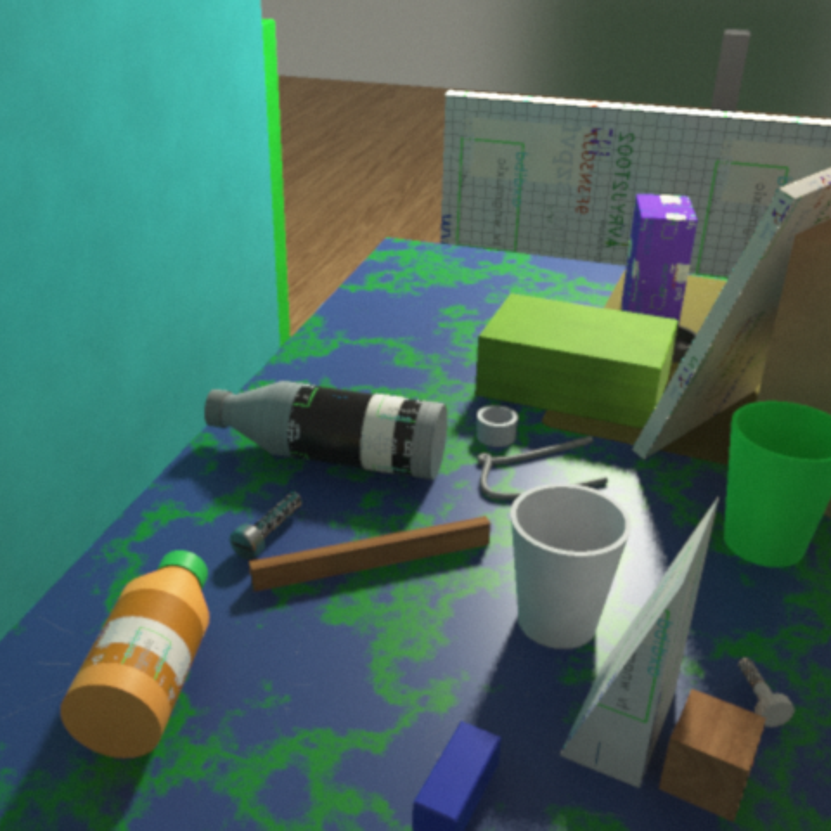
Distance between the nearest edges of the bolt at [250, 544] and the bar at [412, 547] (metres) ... 0.017 m
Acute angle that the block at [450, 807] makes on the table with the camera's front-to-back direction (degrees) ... 26 degrees
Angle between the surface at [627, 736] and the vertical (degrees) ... 0 degrees
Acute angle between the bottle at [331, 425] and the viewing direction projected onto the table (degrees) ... 77 degrees
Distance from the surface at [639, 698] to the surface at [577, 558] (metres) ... 0.089 m
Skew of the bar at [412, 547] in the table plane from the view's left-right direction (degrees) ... 19 degrees
